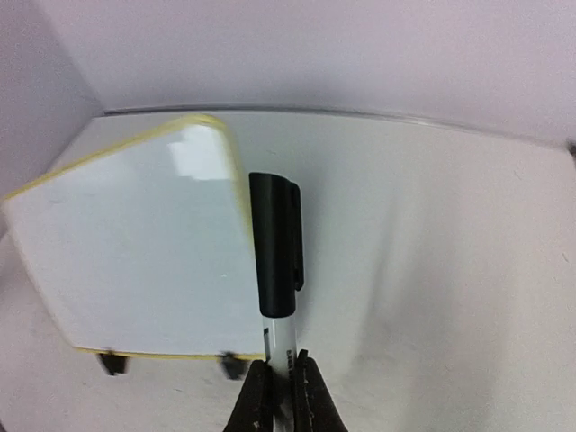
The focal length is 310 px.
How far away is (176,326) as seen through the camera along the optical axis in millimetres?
263

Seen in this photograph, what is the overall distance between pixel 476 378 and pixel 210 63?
0.624m

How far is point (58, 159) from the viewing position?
687mm

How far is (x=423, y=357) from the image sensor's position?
24.3 centimetres

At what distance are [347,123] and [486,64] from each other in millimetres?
228

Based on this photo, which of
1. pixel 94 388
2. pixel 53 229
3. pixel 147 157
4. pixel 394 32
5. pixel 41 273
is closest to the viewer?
pixel 147 157

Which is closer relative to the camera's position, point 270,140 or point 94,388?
point 94,388

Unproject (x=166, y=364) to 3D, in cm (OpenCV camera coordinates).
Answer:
(-12.8, 16.2, 30.2)

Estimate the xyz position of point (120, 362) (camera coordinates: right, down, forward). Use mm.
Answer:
(-190, 170, 305)

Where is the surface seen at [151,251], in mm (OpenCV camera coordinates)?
(-105, 28, 236)

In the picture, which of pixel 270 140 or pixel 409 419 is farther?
pixel 270 140

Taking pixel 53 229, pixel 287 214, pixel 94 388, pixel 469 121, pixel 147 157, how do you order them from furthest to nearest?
1. pixel 469 121
2. pixel 94 388
3. pixel 53 229
4. pixel 147 157
5. pixel 287 214

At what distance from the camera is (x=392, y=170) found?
0.373 m

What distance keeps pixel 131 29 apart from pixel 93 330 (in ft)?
1.881

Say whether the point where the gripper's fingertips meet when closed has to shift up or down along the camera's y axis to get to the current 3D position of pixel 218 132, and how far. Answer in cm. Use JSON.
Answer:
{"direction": "up", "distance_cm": 10.8}

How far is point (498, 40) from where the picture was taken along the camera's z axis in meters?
0.291

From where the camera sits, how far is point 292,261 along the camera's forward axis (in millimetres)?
87

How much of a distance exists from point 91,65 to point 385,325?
87.6cm

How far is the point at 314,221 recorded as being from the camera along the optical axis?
360mm

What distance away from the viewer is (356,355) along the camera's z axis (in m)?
0.262

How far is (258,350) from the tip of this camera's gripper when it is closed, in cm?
18.3

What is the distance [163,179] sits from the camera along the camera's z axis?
21.3cm

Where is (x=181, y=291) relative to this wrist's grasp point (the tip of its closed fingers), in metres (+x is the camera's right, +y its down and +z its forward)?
(-0.086, 0.011, 0.153)

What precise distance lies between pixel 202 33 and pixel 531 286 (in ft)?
2.009

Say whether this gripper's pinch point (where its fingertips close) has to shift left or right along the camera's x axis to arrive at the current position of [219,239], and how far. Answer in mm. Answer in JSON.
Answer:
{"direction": "left", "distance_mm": 48}

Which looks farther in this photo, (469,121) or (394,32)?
(469,121)

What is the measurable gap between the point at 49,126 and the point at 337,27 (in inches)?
31.25
